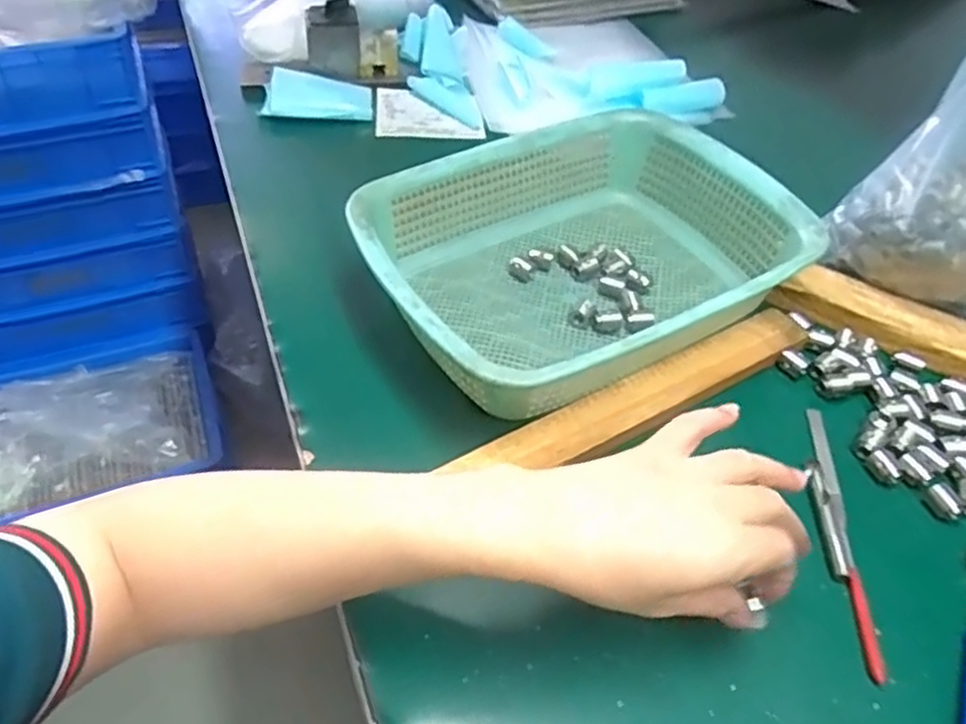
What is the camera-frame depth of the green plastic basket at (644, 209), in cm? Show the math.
Edge pixels: (406, 325), (754, 163)
Physical size across the line of sight ≈ 28.0 cm
Size in the image = √((754 - 406)² + (325 - 163)²) = 384 px
Focal length ≈ 720 px
Depth = focal length × physical size / size in the image = 720 × 28.0 / 384 = 52.5 cm
